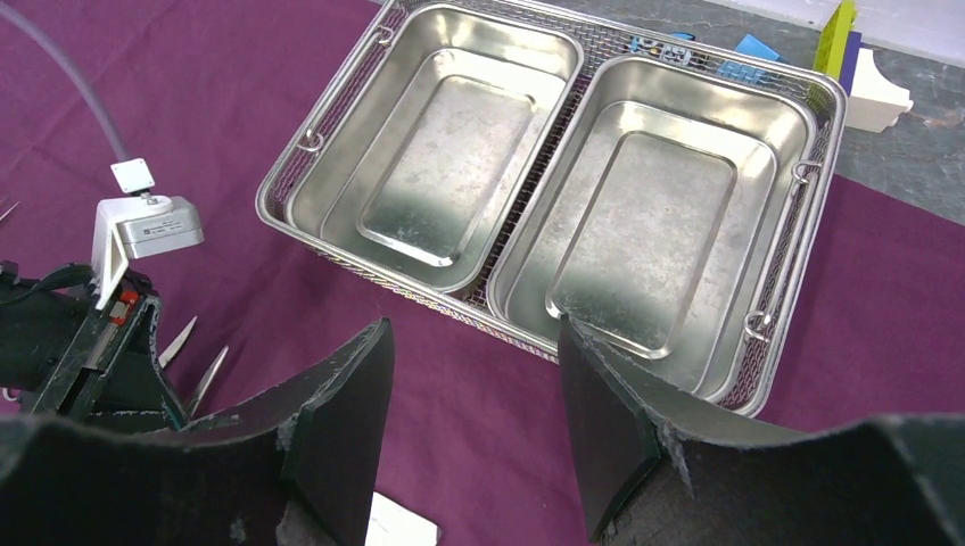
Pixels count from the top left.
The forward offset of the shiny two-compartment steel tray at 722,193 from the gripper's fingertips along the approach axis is 20 centimeters.
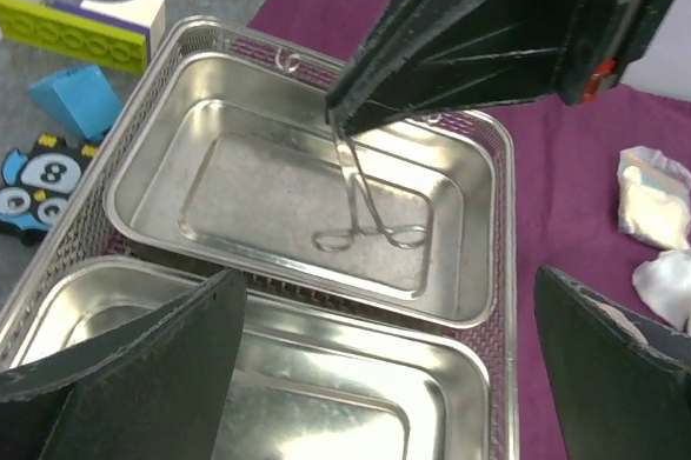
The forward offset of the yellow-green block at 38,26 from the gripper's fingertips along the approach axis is 25 centimeters.
